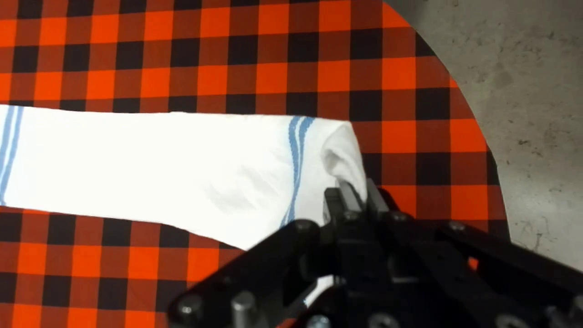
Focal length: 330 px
### Which object, the spot at <213, 76> or the spot at <291, 314>, has more distance to the camera?
spot at <213, 76>

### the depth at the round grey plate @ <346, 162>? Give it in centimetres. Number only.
Round grey plate not found.

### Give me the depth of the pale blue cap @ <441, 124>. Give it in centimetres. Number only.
Not in this picture.

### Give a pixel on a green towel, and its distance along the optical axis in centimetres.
No green towel in this image.

### Point to the towel.
<146, 164>

